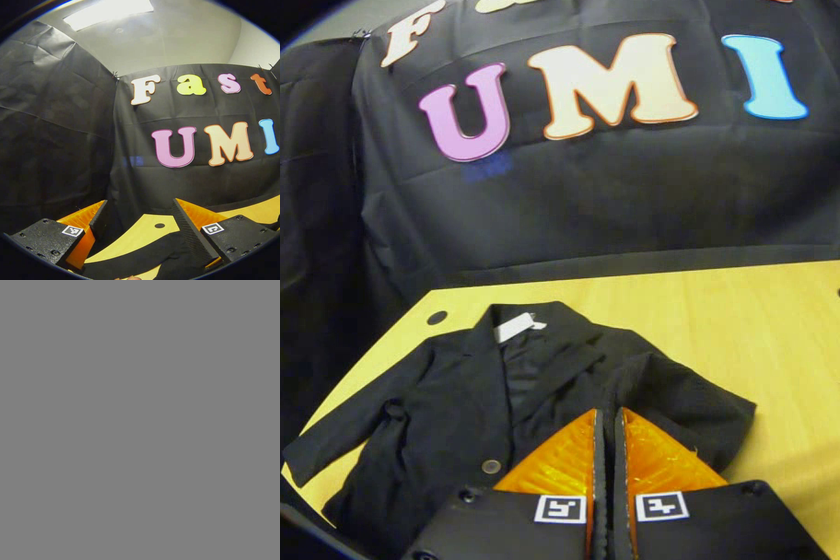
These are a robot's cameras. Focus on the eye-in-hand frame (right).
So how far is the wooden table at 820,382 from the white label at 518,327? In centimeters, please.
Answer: Best guess: 48.5 centimeters.
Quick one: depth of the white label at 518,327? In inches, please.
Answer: About 21.2 inches.
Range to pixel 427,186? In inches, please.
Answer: 32.9 inches from the camera.
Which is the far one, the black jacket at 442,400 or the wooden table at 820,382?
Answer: The black jacket is further.
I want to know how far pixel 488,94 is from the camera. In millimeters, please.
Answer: Pixel 488,94 sits about 647 millimeters away.
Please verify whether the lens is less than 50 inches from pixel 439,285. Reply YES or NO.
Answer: YES
